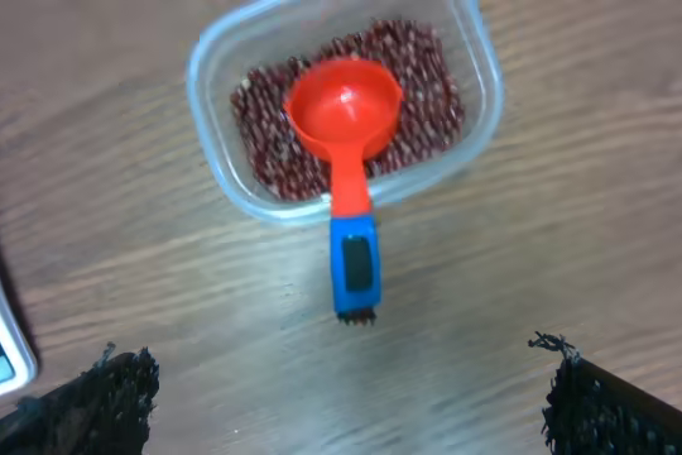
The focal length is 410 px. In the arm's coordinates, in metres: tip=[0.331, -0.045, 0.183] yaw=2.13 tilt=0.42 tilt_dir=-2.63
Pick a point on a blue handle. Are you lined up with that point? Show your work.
Blue handle: at (354, 238)
Spot straight below the gripper: (354, 299)
Error right in the image ≈ 0.000 m
Error up in the image ≈ 0.028 m
Image right, in the arm's axes = (cos(yaw), sin(yaw)) = (cos(2.13), sin(2.13)) = (-0.531, 0.848)
Image up, in the arm's axes = (-sin(yaw), cos(yaw)) = (-0.848, -0.531)
Move = error right * image right + error up * image up = 0.000 * (-0.531, 0.848) + 0.028 * (-0.848, -0.531) = (-0.024, -0.015) m
Target = tip + move = (0.331, -0.045) + (-0.024, -0.015) = (0.307, -0.060) m
Length of the move = sqrt((-0.024)^2 + (-0.015)^2) = 0.028 m
Lined up (within 0.02 m)? 0.028 >= 0.02, so no
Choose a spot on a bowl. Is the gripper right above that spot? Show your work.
Bowl: at (273, 30)
Spot straight below the gripper: (354, 299)
Error right in the image ≈ -0.045 m
Error up in the image ≈ 0.140 m
Image right, in the arm's axes = (cos(yaw), sin(yaw)) = (cos(2.13), sin(2.13)) = (-0.531, 0.848)
Image up, in the arm's axes = (-sin(yaw), cos(yaw)) = (-0.848, -0.531)
Move = error right * image right + error up * image up = -0.045 * (-0.531, 0.848) + 0.140 * (-0.848, -0.531) = (-0.095, -0.113) m
Target = tip + move = (0.331, -0.045) + (-0.095, -0.113) = (0.236, -0.158) m
Length of the move = sqrt((-0.095)^2 + (-0.113)^2) = 0.148 m
Lined up (within 0.02 m)? 0.148 >= 0.02, so no
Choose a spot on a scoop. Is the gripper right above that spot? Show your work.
Scoop: at (342, 106)
Spot straight below the gripper: (354, 299)
Error right in the image ≈ -0.007 m
Error up in the image ≈ 0.107 m
Image right, in the arm's axes = (cos(yaw), sin(yaw)) = (cos(2.13), sin(2.13)) = (-0.531, 0.848)
Image up, in the arm's axes = (-sin(yaw), cos(yaw)) = (-0.848, -0.531)
Move = error right * image right + error up * image up = -0.007 * (-0.531, 0.848) + 0.107 * (-0.848, -0.531) = (-0.087, -0.063) m
Target = tip + move = (0.331, -0.045) + (-0.087, -0.063) = (0.244, -0.108) m
Length of the move = sqrt((-0.087)^2 + (-0.063)^2) = 0.107 m
Lined up (within 0.02 m)? 0.107 >= 0.02, so no
